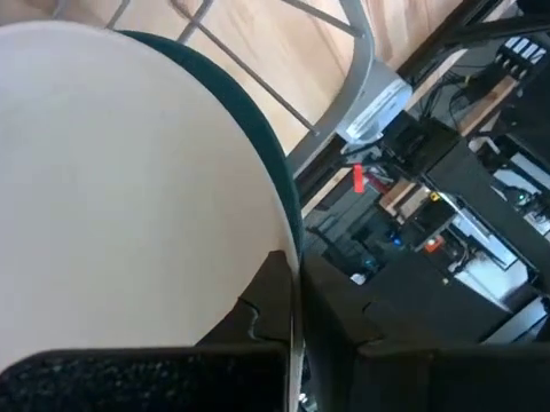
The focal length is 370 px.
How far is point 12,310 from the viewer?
0.144 meters

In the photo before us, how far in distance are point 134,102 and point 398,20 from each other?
1.375ft

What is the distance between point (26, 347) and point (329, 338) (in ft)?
0.440

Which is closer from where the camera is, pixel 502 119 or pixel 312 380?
pixel 312 380

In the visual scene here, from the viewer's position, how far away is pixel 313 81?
418 mm

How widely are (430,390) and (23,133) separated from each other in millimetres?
149

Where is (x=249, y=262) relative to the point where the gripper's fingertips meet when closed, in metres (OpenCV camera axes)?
(-0.017, 0.000, 0.011)

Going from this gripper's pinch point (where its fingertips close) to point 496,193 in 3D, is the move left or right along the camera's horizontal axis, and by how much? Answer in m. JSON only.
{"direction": "right", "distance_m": 0.290}

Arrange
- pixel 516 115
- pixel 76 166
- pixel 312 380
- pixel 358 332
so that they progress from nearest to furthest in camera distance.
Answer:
1. pixel 358 332
2. pixel 312 380
3. pixel 76 166
4. pixel 516 115

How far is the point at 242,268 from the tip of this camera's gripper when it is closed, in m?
0.024

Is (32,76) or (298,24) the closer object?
(32,76)

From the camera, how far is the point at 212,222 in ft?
0.411

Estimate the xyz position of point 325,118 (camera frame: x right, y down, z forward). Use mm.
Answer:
(25, -42, 181)

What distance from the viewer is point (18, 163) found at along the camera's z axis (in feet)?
0.448

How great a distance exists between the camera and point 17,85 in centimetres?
12.3

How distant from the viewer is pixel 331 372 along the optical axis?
0.069 meters

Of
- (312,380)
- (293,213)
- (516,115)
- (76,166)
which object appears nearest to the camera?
(312,380)

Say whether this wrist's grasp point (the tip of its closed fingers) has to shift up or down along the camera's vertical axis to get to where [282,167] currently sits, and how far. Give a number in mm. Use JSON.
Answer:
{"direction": "up", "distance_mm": 29}

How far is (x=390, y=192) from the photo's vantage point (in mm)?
1840

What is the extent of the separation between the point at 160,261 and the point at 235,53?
224 mm

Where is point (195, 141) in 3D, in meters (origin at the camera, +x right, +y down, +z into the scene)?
(-0.025, -0.021, 0.119)

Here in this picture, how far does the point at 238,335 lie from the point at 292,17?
0.318 metres

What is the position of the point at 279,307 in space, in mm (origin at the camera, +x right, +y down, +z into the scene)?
(1, 19, 70)

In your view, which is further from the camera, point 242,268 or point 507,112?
point 507,112

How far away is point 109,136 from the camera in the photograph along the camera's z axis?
129mm

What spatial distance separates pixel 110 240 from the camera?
0.140 m

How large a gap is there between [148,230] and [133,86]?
5.1 cm
